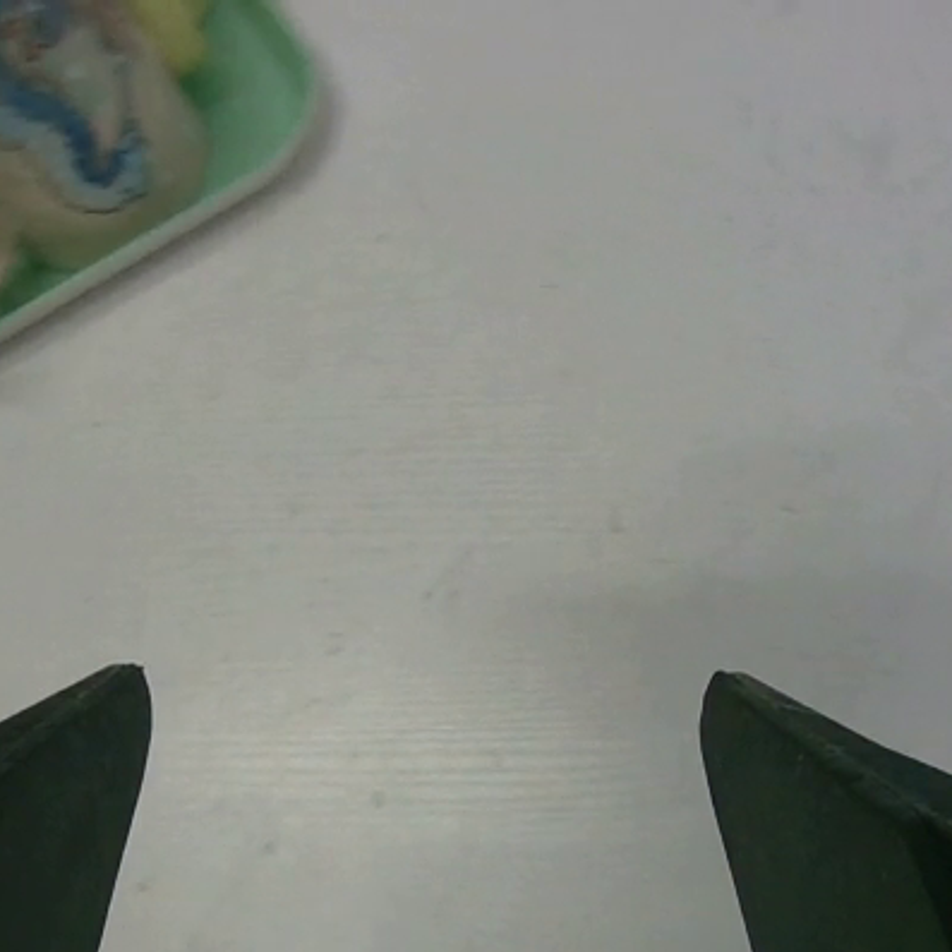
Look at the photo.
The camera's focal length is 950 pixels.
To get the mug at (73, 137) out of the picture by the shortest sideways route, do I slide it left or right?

left

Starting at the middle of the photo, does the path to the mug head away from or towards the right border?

away from

